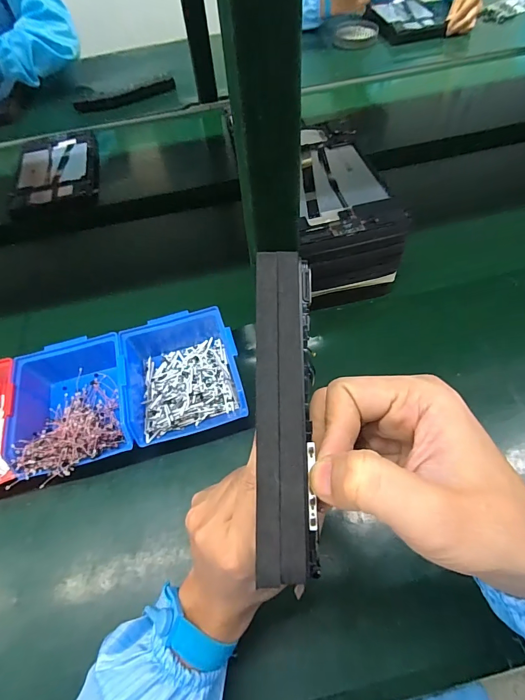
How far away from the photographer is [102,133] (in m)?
1.100

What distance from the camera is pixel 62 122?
1.000 meters

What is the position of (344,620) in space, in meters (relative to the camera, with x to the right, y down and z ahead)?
(0.073, 0.240, 0.333)

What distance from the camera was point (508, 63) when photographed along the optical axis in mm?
947

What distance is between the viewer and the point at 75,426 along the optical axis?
40.6 cm

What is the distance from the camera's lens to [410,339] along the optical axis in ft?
1.579

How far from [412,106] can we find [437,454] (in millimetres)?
1344

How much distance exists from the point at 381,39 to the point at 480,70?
0.290m

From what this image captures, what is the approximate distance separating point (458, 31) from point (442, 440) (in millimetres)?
1229

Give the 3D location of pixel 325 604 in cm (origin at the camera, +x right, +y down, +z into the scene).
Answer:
(5.8, 23.2, 34.3)

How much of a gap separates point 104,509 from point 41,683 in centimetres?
14.2

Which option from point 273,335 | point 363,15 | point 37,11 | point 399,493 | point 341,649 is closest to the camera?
point 399,493

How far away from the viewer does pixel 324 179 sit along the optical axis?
475mm

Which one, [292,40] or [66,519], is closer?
[292,40]

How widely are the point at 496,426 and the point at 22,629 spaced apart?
1.683 ft

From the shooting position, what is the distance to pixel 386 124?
1258mm

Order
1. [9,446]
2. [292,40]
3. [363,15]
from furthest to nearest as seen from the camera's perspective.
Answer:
1. [363,15]
2. [9,446]
3. [292,40]

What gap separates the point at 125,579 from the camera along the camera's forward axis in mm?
364

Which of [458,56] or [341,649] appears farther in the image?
[458,56]

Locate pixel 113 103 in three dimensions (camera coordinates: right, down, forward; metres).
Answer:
(-0.350, -0.578, 0.882)

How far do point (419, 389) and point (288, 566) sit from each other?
0.096 metres

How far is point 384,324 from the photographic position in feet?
1.633

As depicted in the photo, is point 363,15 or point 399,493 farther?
point 363,15
